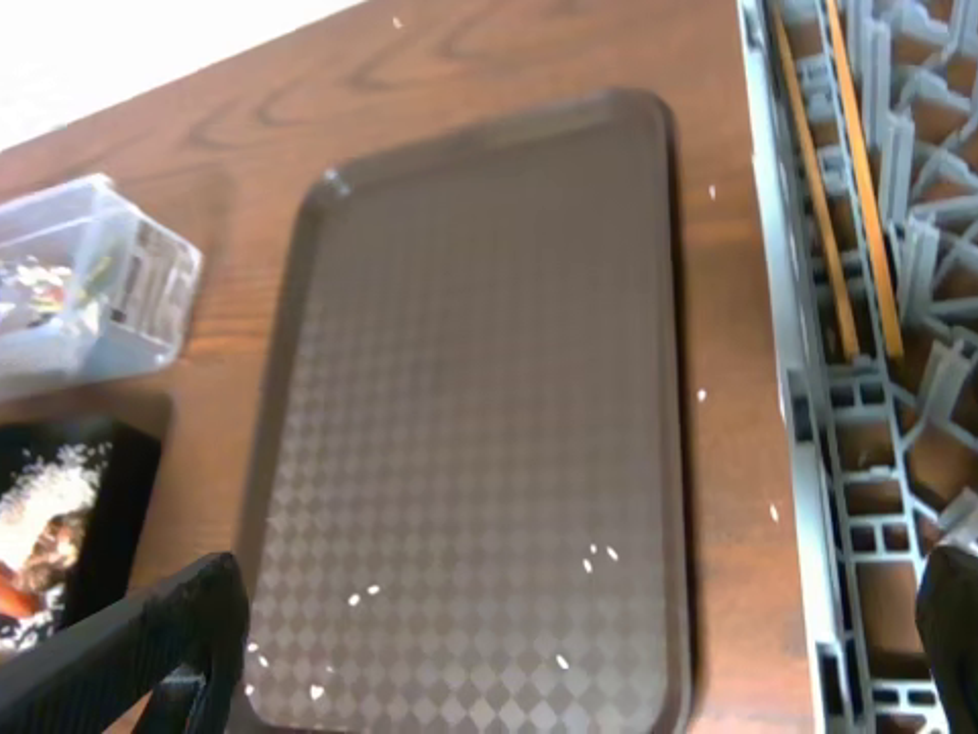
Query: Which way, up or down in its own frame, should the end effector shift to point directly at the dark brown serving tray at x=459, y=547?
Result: Down
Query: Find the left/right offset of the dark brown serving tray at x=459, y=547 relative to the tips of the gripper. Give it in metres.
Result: Left: 0.073 m
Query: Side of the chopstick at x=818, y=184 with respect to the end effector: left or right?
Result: Right
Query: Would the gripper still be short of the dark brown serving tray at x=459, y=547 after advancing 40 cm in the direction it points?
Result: No
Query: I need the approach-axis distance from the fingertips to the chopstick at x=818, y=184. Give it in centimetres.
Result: 29.4 cm
